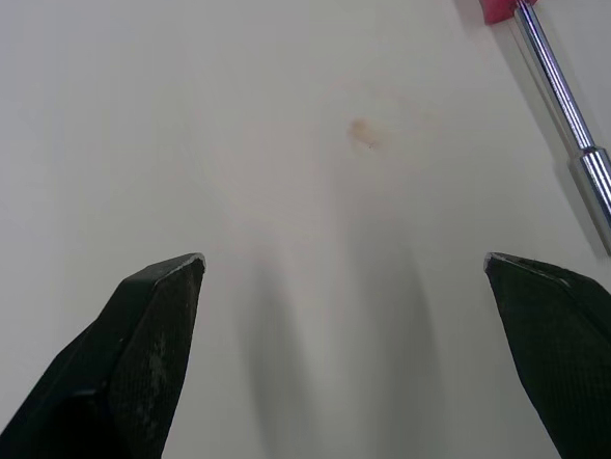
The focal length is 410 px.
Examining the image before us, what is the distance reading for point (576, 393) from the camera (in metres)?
0.068

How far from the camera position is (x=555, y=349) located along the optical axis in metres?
0.073

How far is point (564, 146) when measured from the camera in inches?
5.27

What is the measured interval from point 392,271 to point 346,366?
3.4 cm

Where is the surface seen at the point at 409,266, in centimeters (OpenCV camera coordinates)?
(3.4, 1.2, 13.5)

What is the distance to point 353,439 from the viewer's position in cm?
13.0

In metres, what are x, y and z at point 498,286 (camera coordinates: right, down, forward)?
(0.046, 0.013, 0.096)

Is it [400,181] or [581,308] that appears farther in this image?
[400,181]

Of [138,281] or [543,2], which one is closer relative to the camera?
[138,281]

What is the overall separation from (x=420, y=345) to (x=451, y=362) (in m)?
0.011

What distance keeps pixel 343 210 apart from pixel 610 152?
89 mm

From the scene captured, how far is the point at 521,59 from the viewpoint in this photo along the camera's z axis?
0.461 feet

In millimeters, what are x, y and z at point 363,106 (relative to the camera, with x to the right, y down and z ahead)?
(21, -44, 147)

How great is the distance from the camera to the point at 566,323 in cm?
7.0

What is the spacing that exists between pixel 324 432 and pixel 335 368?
0.81 inches

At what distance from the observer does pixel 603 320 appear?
0.064 metres

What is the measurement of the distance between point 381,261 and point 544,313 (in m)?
0.064

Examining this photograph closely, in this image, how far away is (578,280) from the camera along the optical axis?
0.239ft

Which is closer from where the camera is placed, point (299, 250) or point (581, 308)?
point (581, 308)

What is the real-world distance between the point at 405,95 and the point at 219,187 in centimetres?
7.5

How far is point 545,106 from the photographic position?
0.137 meters
